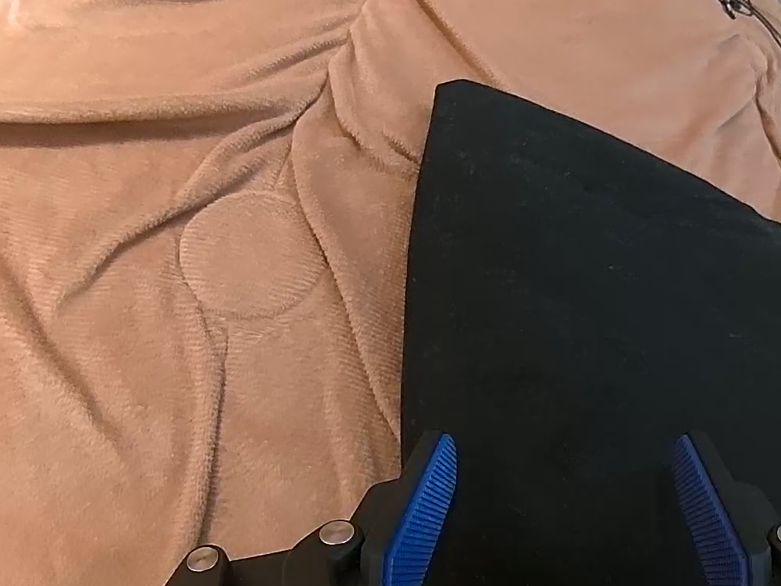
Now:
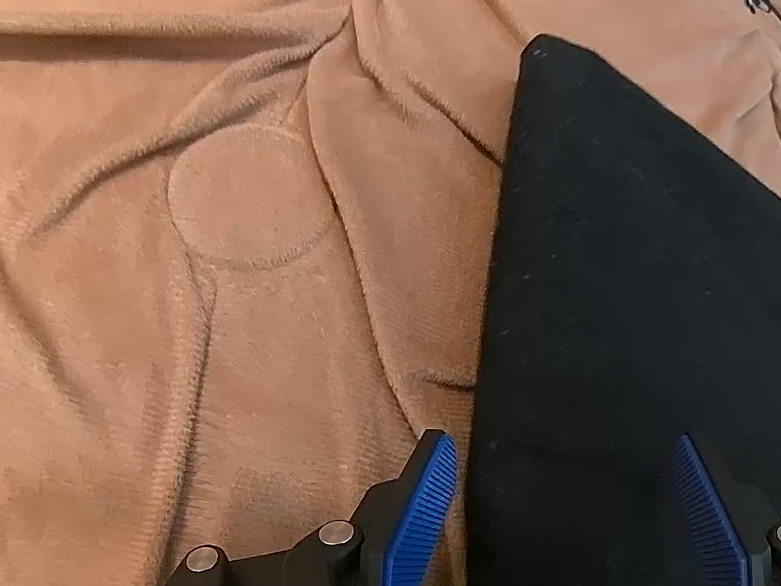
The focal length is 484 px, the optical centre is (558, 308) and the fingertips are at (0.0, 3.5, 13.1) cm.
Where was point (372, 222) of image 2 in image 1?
[358, 266]
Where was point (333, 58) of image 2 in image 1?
[314, 122]
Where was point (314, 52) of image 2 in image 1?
[296, 119]
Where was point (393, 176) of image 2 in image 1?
[374, 224]
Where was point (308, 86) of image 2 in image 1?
[293, 151]
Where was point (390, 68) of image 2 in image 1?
[366, 125]
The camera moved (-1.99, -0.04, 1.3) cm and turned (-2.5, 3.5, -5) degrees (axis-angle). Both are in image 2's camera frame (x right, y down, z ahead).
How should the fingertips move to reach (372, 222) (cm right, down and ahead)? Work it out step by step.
In image 1: (358, 266)
Lens distortion: too large to triangulate
Depth ≈ 13.9 cm
Right of the camera ≈ -5.7 cm
Down from the camera ≈ -2.7 cm
Offset = (right, down, depth) − fingertips = (-5.7, -2.7, 13.9) − (0.0, 3.5, 13.1) = (-5.7, -6.2, 0.8) cm
Between the fingers? no
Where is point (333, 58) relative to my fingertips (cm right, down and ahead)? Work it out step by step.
In image 1: (314, 122)
Lens distortion: large, but it has little effect on this depth
Corrected for the turn = (314, 122) rotated by (2.5, -3.5, 5) degrees = (290, 68)
Shift in x = 290 − 333 = -43 px
Pixels from centre = 290 − 558 = -268 px
Depth = (focal length × move right − pixels from centre × move ahead) / shift = (484 × (-1.99) − (-268) × 1.3) / (-43) = (-963.16 − (-348.4)) / (-43) = -614.76 / (-43) = 14.3 cm
Right of the camera ≈ -8.1 cm
Down from the camera ≈ -9.0 cm
Offset = (right, down, depth) − fingertips = (-8.1, -9.0, 14.3) − (0.0, 3.5, 13.1) = (-8.1, -12.5, 1.2) cm
Between the fingers? no
